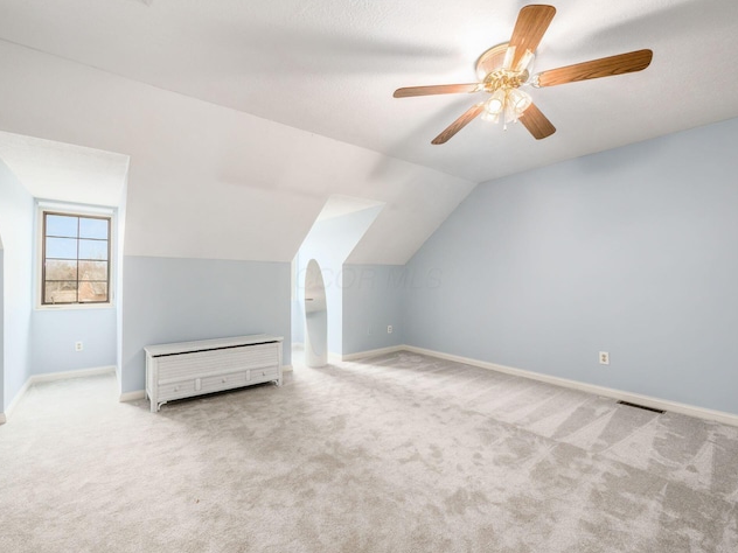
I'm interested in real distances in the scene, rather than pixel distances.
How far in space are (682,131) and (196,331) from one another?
494 cm

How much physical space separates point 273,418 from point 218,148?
2.26 m

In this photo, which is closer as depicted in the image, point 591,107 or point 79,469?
point 79,469

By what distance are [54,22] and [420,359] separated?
462 cm

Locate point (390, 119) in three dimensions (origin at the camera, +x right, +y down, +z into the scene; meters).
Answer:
(0.17, -1.23, 2.69)

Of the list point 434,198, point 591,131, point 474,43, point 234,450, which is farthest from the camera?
point 434,198

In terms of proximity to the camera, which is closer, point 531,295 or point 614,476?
point 614,476

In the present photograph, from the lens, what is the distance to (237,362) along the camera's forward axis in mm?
3461

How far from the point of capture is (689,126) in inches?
114

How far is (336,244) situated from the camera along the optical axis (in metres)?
4.99

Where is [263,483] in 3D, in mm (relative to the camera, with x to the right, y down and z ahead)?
(-609, 1193, 1972)

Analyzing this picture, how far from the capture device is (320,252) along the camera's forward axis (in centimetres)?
532

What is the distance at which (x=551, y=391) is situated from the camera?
139 inches

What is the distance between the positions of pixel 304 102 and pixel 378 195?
5.55 feet

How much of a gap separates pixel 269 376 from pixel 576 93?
11.9ft

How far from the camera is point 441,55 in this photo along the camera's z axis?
1970 mm

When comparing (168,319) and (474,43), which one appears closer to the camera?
(474,43)

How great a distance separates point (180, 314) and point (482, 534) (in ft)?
10.8

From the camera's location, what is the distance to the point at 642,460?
223 cm

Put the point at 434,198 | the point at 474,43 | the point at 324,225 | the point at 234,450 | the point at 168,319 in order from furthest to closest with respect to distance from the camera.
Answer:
the point at 324,225 → the point at 434,198 → the point at 168,319 → the point at 234,450 → the point at 474,43

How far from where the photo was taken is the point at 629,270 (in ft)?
10.7

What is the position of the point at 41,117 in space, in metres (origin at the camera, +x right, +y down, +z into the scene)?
(-2.08, -1.01, 2.18)

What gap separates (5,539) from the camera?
1542mm
